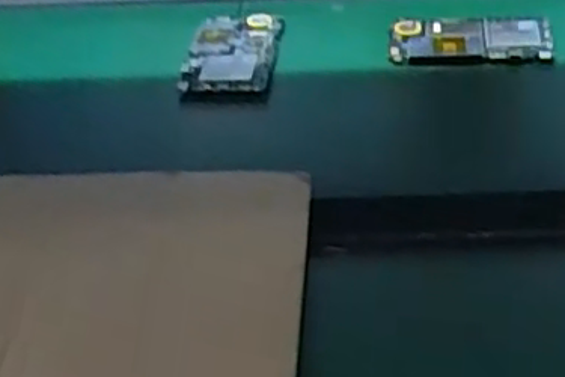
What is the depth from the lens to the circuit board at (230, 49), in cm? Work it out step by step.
Edge pixels: (186, 55), (277, 55)
Physical size across the view ≈ 7.0 cm
Size in the image = 277 - 186 = 91 px
Focal length ≈ 900 px
Depth = focal length * physical size / size in the image = 900 * 7.0 / 91 = 69.2 cm
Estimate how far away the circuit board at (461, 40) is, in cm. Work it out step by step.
Edge pixels: (388, 41), (553, 40)
Physical size across the view ≈ 12.7 cm
Size in the image = sqrt((553 - 388)^2 + (41 - 40)^2) = 165 px
Depth = focal length * physical size / size in the image = 900 * 12.7 / 165 = 69.3 cm
